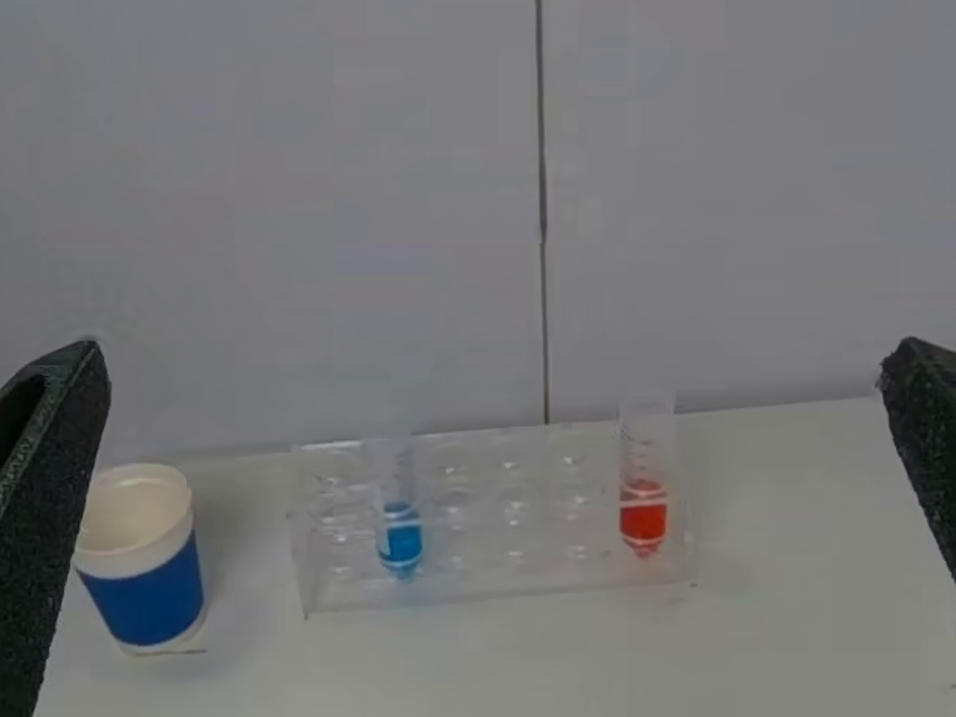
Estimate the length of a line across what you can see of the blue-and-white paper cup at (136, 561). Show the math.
Actual size ≈ 10.9 cm
Opposite edges: (124, 467), (148, 652)
Size in pixels = √((148 - 124)² + (652 - 467)²) = 187 px
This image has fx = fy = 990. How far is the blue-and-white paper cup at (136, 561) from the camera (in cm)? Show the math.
Distance from the camera = focal length · actual size / size in pixels = 990 · 10.9 / 187 = 57.7 cm
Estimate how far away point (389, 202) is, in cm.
64.0
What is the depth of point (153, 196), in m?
0.631
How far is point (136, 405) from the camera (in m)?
0.732
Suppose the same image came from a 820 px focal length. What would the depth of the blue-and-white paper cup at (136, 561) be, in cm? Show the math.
Distance from the camera = focal length · actual size / size in pixels = 820 · 10.9 / 187 = 47.8 cm
